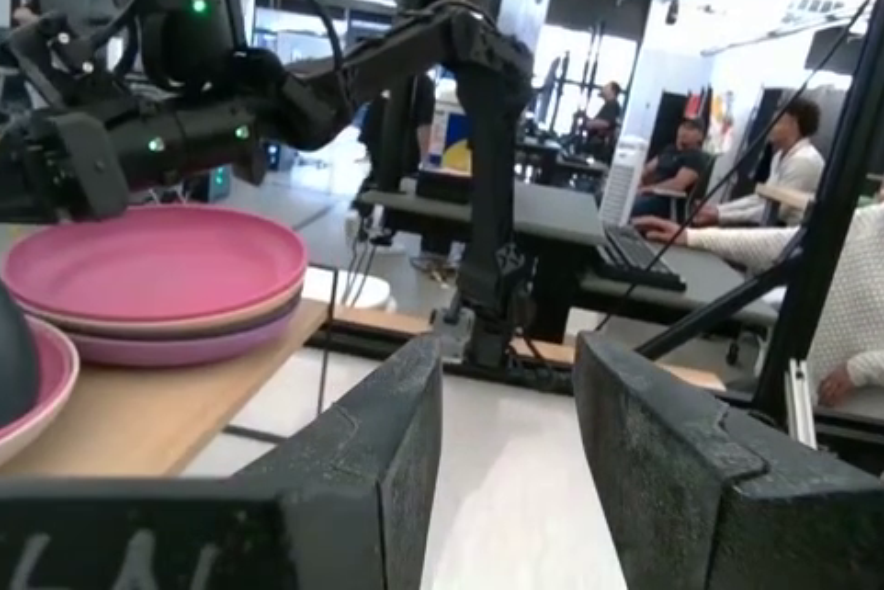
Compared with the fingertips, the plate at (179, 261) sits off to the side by twenty-two centimetres left.
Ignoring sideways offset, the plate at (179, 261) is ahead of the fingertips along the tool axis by thirty-three centimetres.
